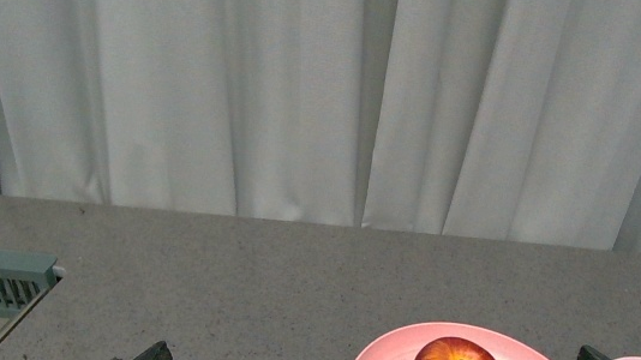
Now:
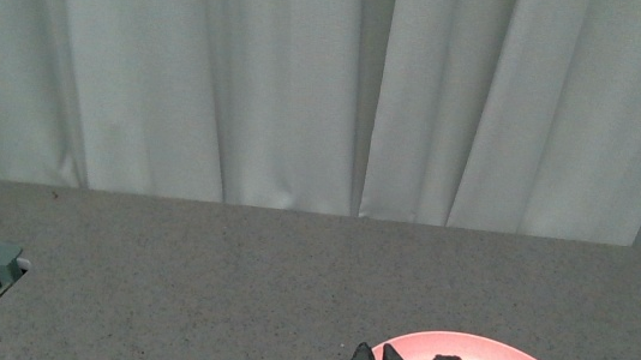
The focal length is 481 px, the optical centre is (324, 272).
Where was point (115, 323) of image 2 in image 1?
[147, 321]
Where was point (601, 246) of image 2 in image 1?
[584, 250]
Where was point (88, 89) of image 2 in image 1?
[115, 114]
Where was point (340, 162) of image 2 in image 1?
[344, 177]
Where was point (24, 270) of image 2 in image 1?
[59, 277]
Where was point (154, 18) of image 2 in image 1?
[177, 51]
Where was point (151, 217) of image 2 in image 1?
[172, 229]
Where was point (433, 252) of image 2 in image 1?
[431, 257]
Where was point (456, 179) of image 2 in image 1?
[450, 191]
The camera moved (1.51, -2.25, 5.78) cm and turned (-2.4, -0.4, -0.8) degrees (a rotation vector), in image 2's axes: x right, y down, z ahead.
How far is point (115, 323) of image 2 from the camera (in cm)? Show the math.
In image 1: (147, 321)
Lens distortion: small
With the camera's turn undone = (147, 321) rotated by (2.4, 0.4, 0.8) degrees = (151, 298)
Parallax in x = 151 - 115 = 36 px
Pixels from centre = 151 - 324 = -173 px
Depth = (focal length * move right - pixels from centre * move ahead) / parallax = (481 * 1.51 - (-173) * 5.78) / 36 = (726.31 - (-999.94)) / 36 = 1726.25 / 36 = 48.0 cm
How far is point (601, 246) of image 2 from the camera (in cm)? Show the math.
In image 1: (584, 250)
Lens distortion: small
With the camera's turn undone = (584, 250) rotated by (2.4, 0.4, 0.8) degrees = (589, 233)
Parallax in y = 233 - 246 = -13 px
Pixels from centre = 233 - 272 = -39 px
Depth = (focal length * move down - pixels from centre * move ahead) / parallax = (481 * (-2.25) - (-39) * 5.78) / (-13) = (-1082.25 - (-225.42)) / (-13) = -856.83 / (-13) = 65.9 cm
